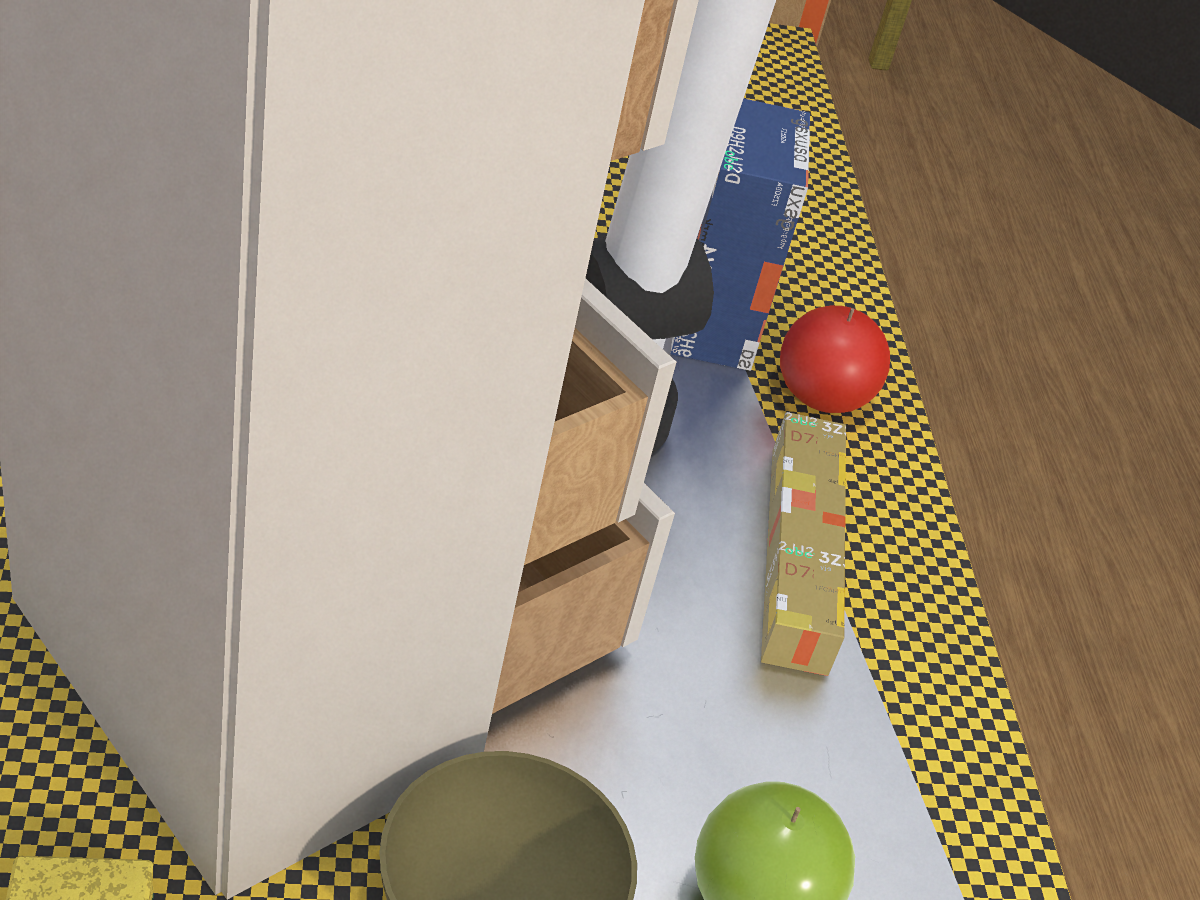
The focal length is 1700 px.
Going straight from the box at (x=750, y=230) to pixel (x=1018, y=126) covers 223.1 cm.
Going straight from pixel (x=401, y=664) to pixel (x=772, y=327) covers 55.7 cm.
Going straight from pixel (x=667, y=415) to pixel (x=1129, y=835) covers 117.8 cm.
